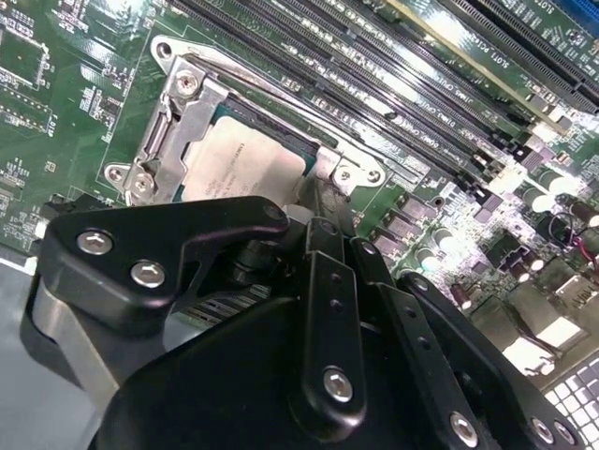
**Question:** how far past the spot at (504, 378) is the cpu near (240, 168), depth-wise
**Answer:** 5.6 cm

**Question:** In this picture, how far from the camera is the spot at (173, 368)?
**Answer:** 6.2 cm

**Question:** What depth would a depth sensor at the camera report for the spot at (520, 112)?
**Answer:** 14.2 cm

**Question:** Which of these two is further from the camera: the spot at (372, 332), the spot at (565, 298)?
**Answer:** the spot at (565, 298)

